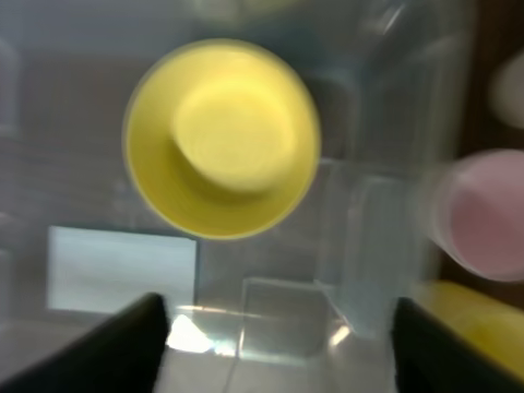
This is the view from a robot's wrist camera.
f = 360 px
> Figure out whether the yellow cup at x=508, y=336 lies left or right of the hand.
right
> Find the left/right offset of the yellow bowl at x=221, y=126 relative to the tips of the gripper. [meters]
left 0.038
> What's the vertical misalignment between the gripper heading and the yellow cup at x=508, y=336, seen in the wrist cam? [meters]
down 0.108
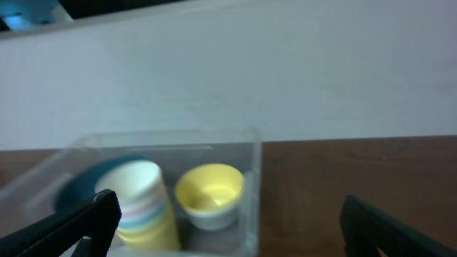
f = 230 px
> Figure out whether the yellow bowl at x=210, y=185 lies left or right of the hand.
left
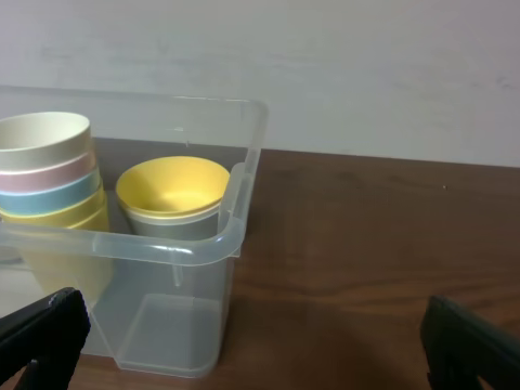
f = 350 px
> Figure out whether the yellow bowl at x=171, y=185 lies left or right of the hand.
left
